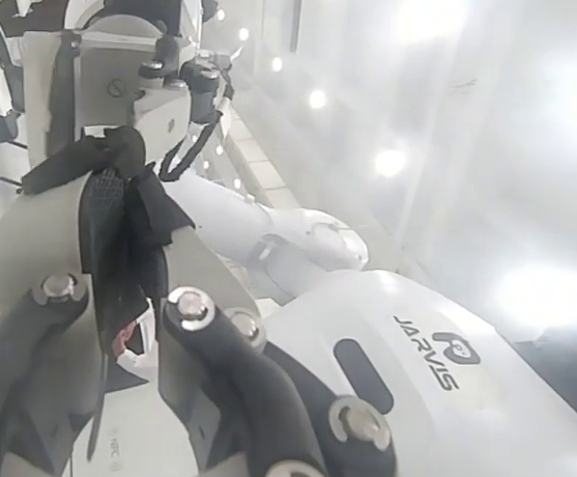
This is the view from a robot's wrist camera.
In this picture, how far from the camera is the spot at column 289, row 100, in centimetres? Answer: 701.6 cm.
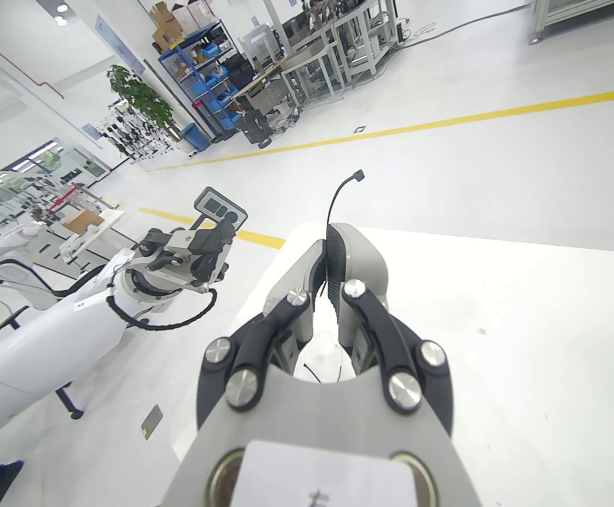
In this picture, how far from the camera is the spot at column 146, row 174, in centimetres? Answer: 566.3 cm.
